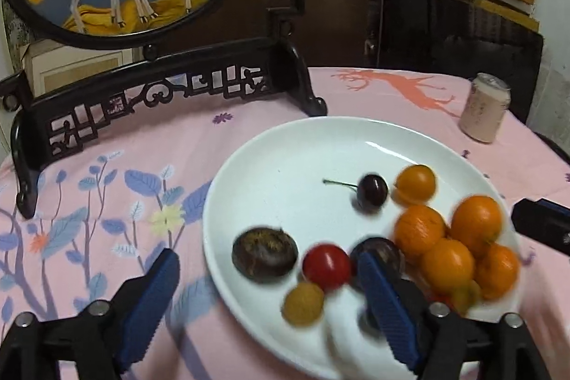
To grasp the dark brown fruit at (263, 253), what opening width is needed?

It's about 4.1 cm across.

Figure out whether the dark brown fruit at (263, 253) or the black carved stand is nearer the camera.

The dark brown fruit, by the look of it.

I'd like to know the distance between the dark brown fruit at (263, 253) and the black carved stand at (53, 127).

It's about 29.4 cm.

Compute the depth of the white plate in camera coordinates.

It's 24.4 cm away.

